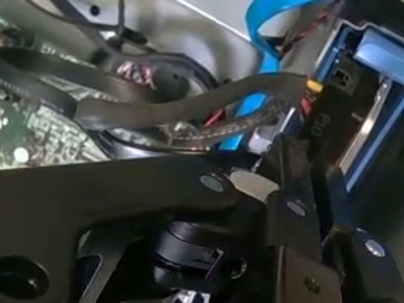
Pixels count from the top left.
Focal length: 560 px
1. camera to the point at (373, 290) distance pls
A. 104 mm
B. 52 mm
A.
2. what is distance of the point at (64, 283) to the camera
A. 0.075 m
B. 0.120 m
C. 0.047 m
A.
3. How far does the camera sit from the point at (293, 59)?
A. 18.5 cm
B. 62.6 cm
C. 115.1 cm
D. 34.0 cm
A.
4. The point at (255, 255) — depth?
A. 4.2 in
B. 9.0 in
A.
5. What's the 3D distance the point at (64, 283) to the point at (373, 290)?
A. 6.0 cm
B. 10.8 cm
A.
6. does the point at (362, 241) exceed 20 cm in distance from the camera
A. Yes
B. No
B.
